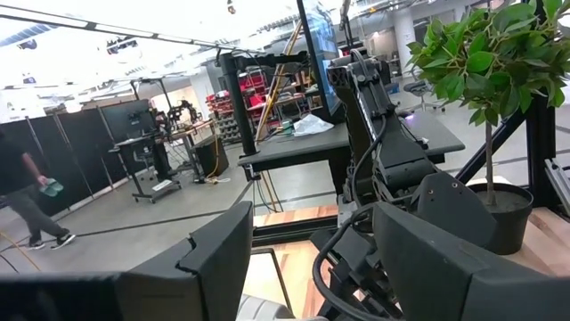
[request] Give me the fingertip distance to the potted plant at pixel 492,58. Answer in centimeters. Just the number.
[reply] 42.6
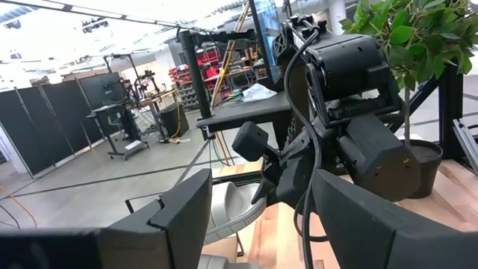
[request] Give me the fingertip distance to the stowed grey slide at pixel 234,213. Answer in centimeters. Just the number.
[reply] 27.0
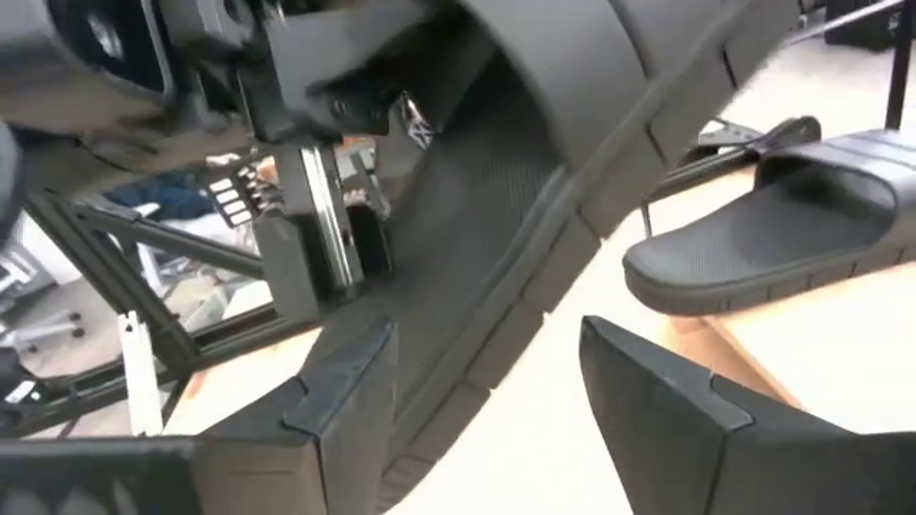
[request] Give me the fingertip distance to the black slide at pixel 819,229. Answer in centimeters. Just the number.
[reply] 30.8
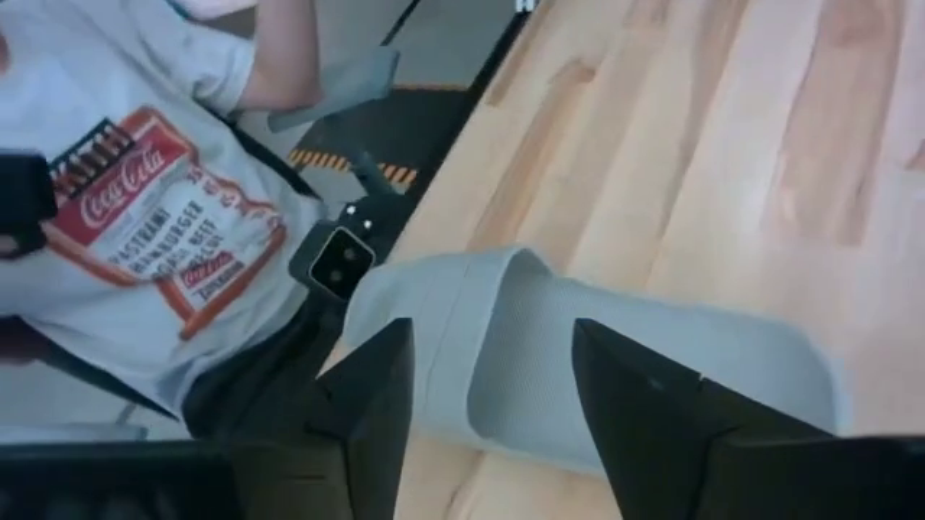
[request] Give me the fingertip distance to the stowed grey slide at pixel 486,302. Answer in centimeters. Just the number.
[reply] 10.5
